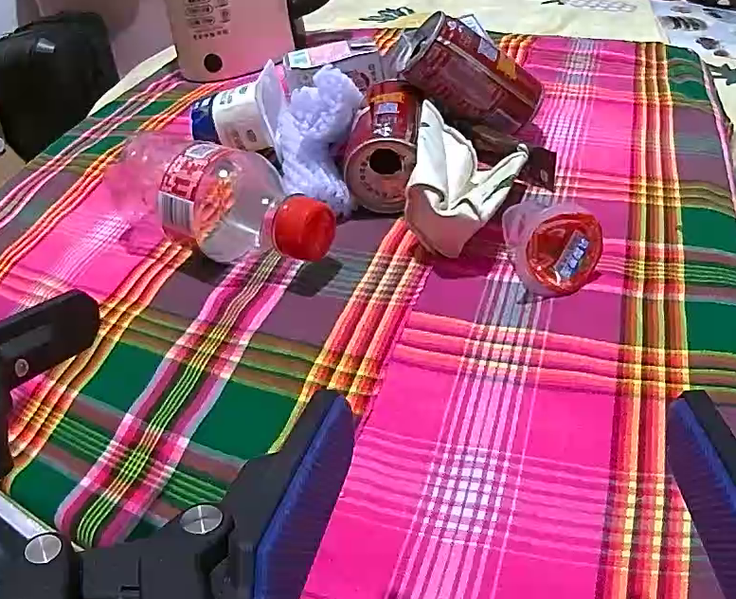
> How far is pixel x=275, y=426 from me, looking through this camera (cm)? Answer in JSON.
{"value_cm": 23.4}
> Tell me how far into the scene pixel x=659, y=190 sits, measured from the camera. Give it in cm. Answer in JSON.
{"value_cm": 31.0}
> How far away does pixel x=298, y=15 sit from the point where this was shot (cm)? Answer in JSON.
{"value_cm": 55.7}
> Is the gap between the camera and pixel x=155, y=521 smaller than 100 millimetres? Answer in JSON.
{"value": false}
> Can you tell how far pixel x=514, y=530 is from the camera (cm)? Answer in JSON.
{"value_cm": 18.3}
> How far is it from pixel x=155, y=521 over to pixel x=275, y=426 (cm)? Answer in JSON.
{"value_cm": 6.4}
